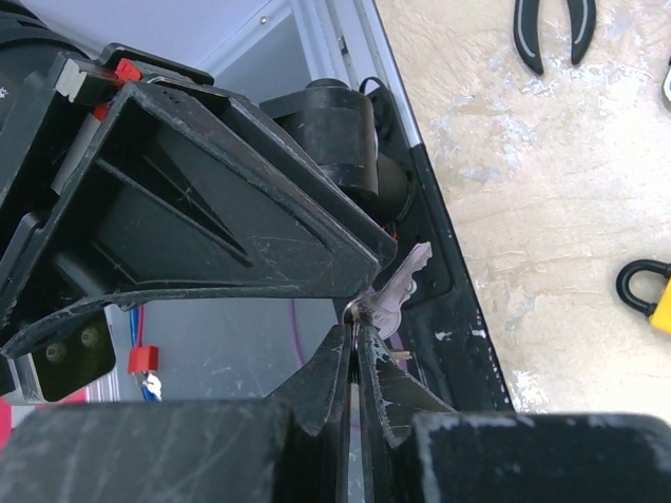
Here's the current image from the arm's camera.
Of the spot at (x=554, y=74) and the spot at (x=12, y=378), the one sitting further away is the spot at (x=554, y=74).
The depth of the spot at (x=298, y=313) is 45.0 centimeters.
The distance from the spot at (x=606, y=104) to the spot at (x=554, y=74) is 4.7 centimeters.
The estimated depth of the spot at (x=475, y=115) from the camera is 37.3 centimeters.
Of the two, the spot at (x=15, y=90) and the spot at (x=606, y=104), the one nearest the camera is the spot at (x=15, y=90).
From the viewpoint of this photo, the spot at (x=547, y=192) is 33.1 centimeters away.
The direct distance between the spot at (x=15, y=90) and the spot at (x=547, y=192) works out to 31.5 centimeters.
